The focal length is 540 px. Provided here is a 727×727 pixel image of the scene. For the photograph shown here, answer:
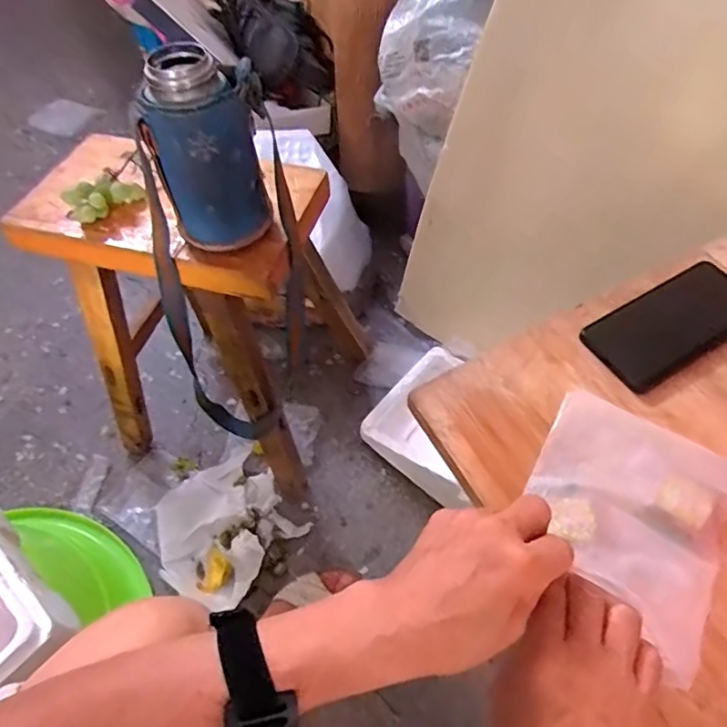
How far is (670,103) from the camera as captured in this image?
65.9 cm

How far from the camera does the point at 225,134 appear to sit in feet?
1.586

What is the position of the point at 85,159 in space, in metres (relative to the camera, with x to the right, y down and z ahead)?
(-0.363, -0.265, 0.709)

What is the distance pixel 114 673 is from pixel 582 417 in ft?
1.211

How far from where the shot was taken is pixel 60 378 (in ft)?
3.356

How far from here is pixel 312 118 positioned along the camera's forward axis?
1121mm

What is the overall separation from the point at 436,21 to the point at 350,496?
71.5 centimetres

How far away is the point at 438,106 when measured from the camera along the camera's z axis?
813 millimetres

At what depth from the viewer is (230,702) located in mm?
270

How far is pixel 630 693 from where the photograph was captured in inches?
11.70

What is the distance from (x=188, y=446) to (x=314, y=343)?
276 millimetres

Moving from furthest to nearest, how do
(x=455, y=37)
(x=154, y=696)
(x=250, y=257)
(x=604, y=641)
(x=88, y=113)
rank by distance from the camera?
1. (x=88, y=113)
2. (x=455, y=37)
3. (x=250, y=257)
4. (x=604, y=641)
5. (x=154, y=696)

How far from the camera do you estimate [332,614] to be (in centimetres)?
29.9

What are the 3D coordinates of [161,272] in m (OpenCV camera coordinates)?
(-0.222, -0.100, 0.600)

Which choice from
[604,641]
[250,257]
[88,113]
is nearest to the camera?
[604,641]

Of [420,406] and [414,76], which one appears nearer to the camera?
[420,406]

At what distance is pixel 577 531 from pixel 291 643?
213 mm

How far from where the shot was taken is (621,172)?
2.361 feet

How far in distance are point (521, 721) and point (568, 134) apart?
0.704 meters

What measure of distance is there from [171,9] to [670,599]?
1285mm

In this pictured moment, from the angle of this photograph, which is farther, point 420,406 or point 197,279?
point 197,279

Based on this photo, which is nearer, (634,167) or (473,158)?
(634,167)

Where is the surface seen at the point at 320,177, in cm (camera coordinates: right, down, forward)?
(-5.1, -22.2, 64.7)
